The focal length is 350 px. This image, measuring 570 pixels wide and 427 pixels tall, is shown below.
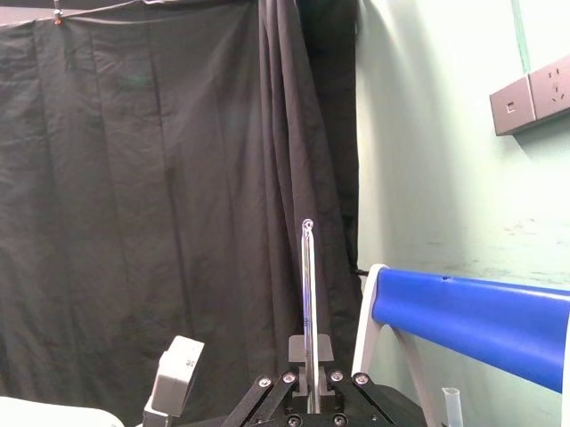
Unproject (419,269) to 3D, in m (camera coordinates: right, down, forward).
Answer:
(0.391, 0.151, 1.042)

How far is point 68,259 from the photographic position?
1.12 metres

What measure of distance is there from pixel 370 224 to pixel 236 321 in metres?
0.59

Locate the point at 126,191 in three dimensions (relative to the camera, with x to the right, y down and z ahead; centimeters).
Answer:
(-52.9, -9.0, 113.7)

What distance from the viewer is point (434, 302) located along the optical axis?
0.37m

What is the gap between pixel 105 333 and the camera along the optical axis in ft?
3.65

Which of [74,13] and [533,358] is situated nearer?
[533,358]

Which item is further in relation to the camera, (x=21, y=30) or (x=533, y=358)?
(x=21, y=30)

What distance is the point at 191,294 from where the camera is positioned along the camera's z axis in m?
1.13

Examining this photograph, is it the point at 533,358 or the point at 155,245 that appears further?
the point at 155,245

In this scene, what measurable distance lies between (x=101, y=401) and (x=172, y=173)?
2.485ft

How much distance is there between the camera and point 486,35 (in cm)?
72.8

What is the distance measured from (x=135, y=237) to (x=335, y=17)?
0.99 meters

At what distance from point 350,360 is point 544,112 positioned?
65.8 centimetres

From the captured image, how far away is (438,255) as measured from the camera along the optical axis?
0.95 metres

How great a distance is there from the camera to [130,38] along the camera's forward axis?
1164 millimetres

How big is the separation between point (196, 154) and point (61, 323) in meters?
0.69

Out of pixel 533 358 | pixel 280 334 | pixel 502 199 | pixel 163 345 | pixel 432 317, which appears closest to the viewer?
pixel 533 358

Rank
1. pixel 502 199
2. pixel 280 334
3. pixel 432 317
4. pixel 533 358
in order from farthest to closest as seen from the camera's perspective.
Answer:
pixel 280 334 > pixel 502 199 > pixel 432 317 > pixel 533 358

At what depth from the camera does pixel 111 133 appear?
1.15 metres

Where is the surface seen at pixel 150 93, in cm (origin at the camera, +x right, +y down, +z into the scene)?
(-45.8, -41.9, 116.2)

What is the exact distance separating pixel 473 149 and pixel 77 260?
1.19 meters

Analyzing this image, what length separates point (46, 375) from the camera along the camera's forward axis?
1.10m
